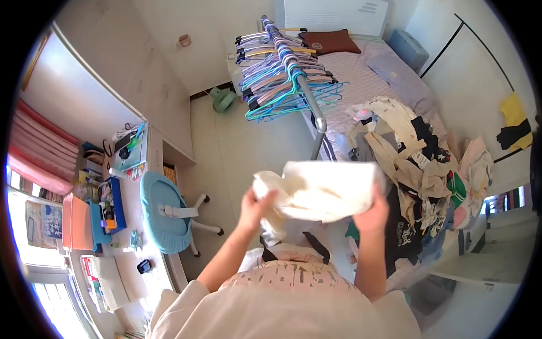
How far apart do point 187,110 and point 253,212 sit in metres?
1.509

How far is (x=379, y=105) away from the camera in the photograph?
78.1 cm

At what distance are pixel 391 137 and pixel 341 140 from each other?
28.2 centimetres

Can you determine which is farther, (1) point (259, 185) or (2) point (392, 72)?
(2) point (392, 72)

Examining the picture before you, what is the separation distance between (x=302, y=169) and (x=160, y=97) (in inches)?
47.09

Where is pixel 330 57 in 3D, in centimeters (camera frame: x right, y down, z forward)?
(43.5, -83.3, 105.6)

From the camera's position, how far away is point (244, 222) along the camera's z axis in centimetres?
37.0

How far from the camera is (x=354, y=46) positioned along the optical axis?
105.7 centimetres

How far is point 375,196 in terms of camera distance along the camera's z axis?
27.8cm

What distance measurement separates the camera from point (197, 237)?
127.8 cm

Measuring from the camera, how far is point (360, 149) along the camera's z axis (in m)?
0.805

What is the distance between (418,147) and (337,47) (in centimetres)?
96.4

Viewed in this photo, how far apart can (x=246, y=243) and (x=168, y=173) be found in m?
1.186

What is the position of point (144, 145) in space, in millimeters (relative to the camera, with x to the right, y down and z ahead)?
(-667, -124, 745)

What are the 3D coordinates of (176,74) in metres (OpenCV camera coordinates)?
(-0.805, -0.805, 1.170)

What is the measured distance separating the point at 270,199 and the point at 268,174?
6.79 inches

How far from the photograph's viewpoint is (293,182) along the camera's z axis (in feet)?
1.764

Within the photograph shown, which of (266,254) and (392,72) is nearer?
(266,254)

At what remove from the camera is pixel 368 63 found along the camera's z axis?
102.3cm

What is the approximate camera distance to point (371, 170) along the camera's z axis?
283mm
